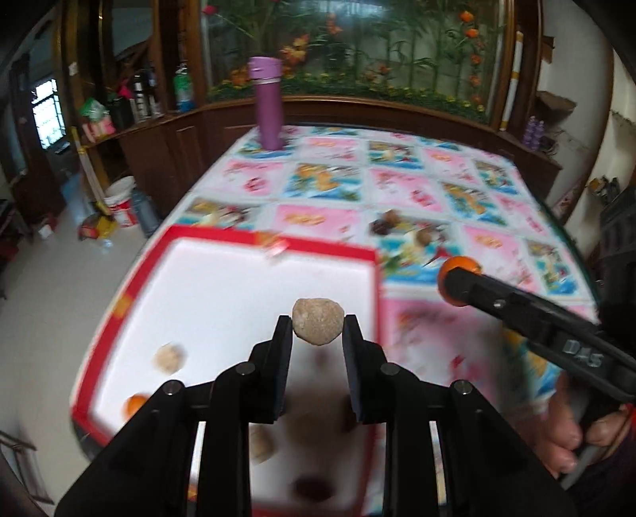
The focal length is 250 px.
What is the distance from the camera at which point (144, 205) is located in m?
1.257

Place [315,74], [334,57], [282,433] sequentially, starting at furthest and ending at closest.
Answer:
1. [315,74]
2. [334,57]
3. [282,433]

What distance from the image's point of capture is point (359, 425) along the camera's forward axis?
0.158m

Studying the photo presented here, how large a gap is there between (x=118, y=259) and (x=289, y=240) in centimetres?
167.4

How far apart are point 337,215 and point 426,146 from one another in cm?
38.7

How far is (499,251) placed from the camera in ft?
0.985

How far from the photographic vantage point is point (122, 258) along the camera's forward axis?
4.225 feet

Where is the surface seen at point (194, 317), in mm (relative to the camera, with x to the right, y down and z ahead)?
(-121, 55, 218)

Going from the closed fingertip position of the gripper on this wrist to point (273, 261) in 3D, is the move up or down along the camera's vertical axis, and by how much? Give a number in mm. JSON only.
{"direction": "up", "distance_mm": 35}

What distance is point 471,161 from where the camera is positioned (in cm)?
50.2

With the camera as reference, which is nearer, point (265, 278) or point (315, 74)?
point (265, 278)

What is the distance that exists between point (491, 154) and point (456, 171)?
0.732ft

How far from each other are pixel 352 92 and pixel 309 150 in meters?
0.916

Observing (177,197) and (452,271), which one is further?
(177,197)

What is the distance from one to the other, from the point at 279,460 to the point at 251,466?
22 millimetres

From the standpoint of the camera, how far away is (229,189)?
0.390 m

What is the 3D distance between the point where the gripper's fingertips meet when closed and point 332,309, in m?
0.021

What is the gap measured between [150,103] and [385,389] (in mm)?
1846

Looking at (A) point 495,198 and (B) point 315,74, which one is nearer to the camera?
(A) point 495,198

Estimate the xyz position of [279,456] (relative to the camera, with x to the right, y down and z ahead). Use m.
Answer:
(-0.027, 0.145, 0.139)

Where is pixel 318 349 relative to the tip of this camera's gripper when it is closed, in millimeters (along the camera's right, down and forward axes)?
(3, 41, 74)

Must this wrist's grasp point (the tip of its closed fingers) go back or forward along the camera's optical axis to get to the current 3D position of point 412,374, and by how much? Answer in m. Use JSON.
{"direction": "back", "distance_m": 0.058}

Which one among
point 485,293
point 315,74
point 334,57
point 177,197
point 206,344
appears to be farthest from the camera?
point 177,197

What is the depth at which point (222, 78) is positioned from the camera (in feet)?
3.413

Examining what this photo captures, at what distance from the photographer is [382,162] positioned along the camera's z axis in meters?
0.470

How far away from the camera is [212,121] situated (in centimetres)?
115.3

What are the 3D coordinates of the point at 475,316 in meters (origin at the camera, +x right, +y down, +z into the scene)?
(0.180, 0.061, 0.228)
